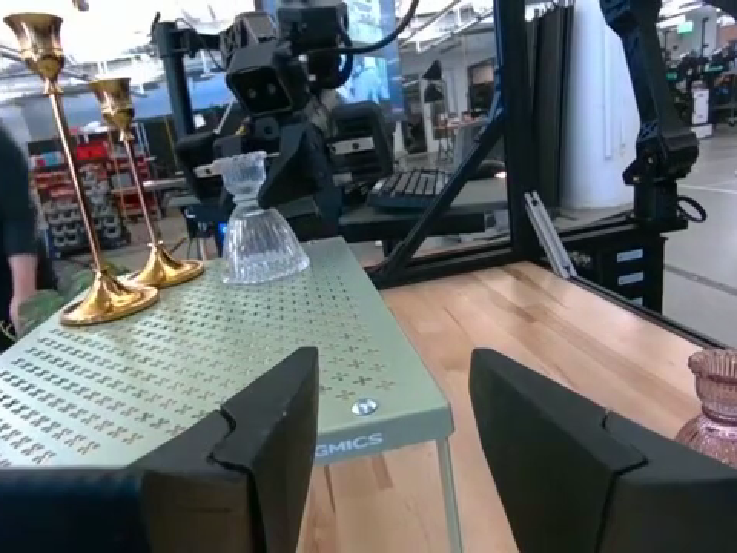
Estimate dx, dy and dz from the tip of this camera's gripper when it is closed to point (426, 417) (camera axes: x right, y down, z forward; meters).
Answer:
(0.015, 0.031, 0.074)

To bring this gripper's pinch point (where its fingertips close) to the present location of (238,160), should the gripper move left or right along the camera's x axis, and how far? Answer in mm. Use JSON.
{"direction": "left", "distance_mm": 99}

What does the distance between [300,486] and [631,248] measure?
89.6cm

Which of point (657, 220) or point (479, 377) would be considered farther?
point (657, 220)

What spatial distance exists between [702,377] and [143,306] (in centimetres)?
35.2

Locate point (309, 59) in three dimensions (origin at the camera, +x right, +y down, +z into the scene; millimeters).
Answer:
(-44, -162, 370)

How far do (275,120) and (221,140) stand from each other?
42mm

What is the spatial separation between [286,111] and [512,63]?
0.49 meters

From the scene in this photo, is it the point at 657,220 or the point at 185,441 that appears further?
the point at 657,220

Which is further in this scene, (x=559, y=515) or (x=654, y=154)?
(x=654, y=154)

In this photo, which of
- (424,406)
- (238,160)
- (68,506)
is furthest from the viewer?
(238,160)

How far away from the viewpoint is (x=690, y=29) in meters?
4.08

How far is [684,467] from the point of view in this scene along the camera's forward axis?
5.9cm

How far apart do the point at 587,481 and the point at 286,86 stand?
35.3cm

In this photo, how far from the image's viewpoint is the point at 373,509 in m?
0.36

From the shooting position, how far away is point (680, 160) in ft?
2.69

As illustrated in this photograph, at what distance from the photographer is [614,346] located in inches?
21.62

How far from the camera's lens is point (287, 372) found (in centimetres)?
9.0

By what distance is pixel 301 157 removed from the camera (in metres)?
0.37

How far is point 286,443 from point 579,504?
4.2cm

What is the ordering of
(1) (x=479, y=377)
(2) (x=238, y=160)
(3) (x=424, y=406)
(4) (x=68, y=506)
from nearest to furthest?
1. (4) (x=68, y=506)
2. (1) (x=479, y=377)
3. (3) (x=424, y=406)
4. (2) (x=238, y=160)

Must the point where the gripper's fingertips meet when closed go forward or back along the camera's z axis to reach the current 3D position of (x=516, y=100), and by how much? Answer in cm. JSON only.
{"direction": "forward", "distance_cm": 64.0}

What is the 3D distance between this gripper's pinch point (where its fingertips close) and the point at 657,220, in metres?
0.90

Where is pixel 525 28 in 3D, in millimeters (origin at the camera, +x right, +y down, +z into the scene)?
(222, -351, 712)

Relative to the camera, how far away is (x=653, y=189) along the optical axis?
83.3 centimetres

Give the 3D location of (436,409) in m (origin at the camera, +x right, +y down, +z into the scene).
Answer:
(0.025, 0.049, 0.184)

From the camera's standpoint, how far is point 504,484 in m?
0.09
